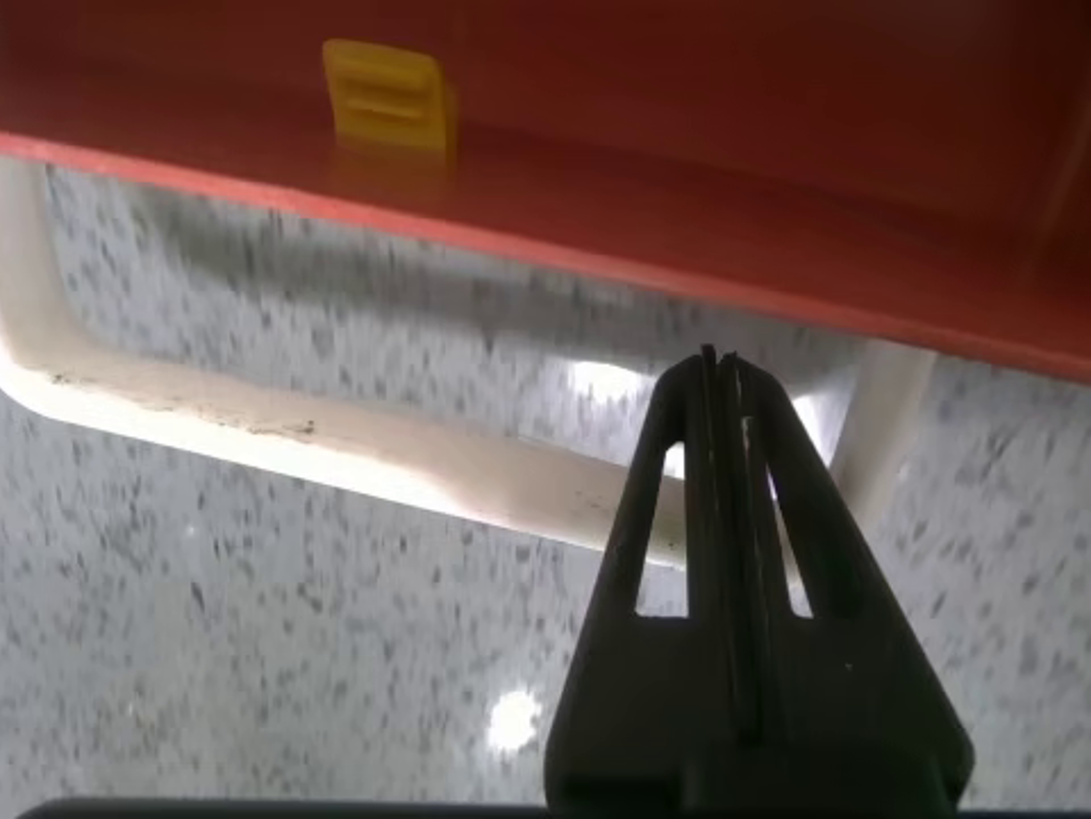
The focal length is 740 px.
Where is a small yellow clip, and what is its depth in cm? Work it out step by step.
Position in the image: (387, 103)
Edge pixels: (328, 91), (453, 116)
Size in pixels = √((453 - 328)² + (116 - 91)²) = 127 px
Actual size ≈ 1.9 cm
Distance from the camera = focal length × actual size / size in pixels = 740 × 1.9 / 127 = 11.1 cm
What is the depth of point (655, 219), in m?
0.099
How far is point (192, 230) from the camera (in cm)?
15.1
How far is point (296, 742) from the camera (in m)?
0.216
